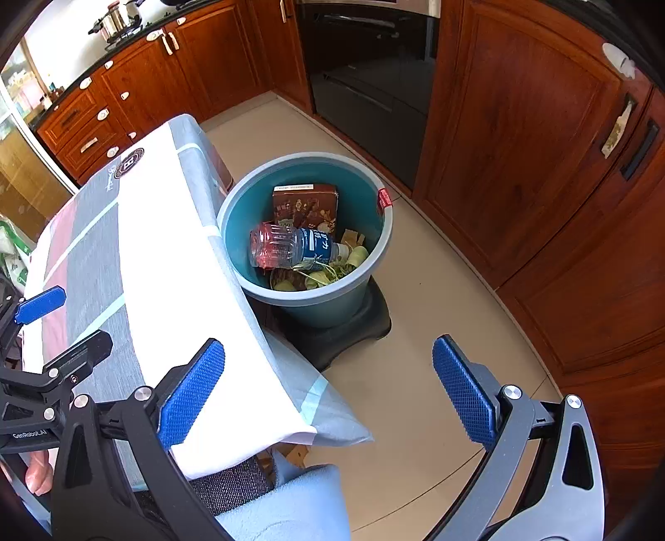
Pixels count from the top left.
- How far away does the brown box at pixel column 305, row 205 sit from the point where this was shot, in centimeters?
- 40.2 cm.
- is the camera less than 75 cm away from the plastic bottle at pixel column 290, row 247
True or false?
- True.
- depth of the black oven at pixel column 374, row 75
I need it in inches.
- 20.1 in.
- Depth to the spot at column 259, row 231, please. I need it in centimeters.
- 36.9 cm.
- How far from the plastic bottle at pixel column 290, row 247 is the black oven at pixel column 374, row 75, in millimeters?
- 513 mm.
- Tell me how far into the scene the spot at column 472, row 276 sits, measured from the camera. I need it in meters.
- 0.703 m.
